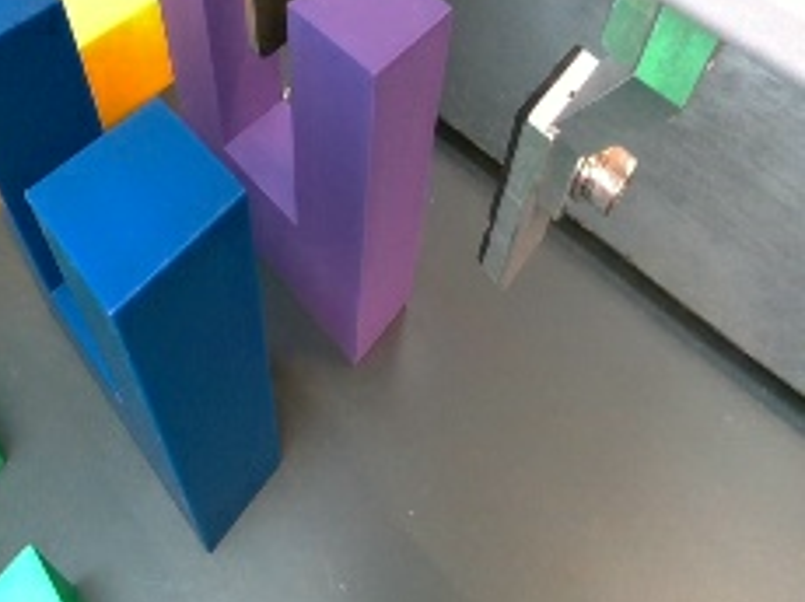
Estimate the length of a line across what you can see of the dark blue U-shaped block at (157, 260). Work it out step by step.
Actual size ≈ 9.9 cm
Endpoints: (92, 147), (275, 465)
Apparent size = √((275 − 92)² + (465 − 147)²) = 367 px
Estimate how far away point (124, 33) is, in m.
0.24
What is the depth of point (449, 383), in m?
0.20
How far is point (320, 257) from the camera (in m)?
0.18
